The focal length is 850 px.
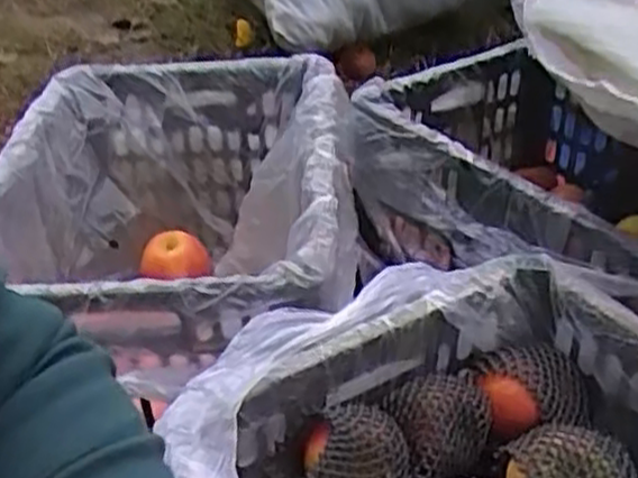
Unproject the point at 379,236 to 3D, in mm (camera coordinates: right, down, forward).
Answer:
(73, -3, 1022)

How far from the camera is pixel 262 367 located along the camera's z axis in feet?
2.021

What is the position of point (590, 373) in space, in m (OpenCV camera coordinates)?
(0.221, 0.110, 0.685)

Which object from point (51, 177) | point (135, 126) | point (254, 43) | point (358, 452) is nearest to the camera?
point (358, 452)

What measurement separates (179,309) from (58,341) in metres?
0.373

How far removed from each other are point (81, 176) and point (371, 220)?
1.213 feet

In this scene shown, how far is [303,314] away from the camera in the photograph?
0.673 metres

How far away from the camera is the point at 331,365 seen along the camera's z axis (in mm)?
631

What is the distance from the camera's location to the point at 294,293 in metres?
0.695

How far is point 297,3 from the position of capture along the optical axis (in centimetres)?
175.9

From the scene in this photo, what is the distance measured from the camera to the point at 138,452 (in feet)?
1.005

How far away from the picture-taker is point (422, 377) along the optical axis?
67.4 centimetres

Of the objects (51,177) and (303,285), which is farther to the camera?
(51,177)

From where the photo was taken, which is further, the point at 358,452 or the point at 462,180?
the point at 462,180

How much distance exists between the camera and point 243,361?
618 millimetres

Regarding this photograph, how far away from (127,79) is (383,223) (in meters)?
0.407

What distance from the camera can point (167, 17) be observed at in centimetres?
227.9

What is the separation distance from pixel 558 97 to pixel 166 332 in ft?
2.248

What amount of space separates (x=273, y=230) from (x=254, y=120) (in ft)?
0.647

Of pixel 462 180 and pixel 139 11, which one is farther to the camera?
pixel 139 11

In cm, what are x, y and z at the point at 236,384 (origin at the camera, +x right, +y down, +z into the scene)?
(-5.8, 10.2, 59.8)

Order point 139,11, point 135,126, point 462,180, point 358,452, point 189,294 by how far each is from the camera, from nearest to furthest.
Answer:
point 358,452 → point 189,294 → point 462,180 → point 135,126 → point 139,11

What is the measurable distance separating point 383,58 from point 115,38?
2.353 feet
